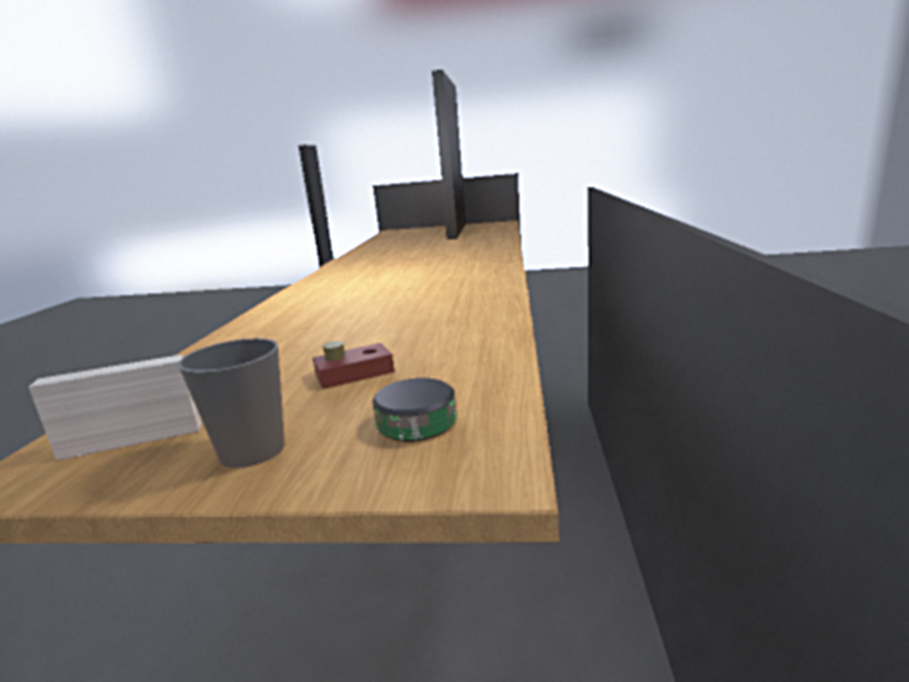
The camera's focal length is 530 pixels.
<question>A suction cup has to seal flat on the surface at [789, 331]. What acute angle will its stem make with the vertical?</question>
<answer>90°</answer>
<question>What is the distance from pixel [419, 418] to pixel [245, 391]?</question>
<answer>15.8 centimetres</answer>
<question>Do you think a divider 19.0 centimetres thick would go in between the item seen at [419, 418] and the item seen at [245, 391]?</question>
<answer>no</answer>
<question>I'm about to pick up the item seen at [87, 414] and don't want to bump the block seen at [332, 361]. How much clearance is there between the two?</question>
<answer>13.9 centimetres</answer>
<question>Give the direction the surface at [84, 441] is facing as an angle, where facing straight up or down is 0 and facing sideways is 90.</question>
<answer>90°</answer>
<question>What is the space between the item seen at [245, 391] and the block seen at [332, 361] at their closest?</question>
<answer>10.8 centimetres</answer>
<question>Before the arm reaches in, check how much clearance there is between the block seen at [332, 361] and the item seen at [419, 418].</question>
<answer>10.6 centimetres</answer>
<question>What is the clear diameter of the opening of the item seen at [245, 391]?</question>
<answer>8.2 centimetres</answer>
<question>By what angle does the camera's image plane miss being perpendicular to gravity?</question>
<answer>71°</answer>
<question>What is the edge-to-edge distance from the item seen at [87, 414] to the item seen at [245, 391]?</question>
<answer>5.0 centimetres</answer>
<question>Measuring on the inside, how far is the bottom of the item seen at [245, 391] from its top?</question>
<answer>9.6 centimetres</answer>
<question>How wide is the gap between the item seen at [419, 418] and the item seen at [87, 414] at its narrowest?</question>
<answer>19.7 centimetres</answer>
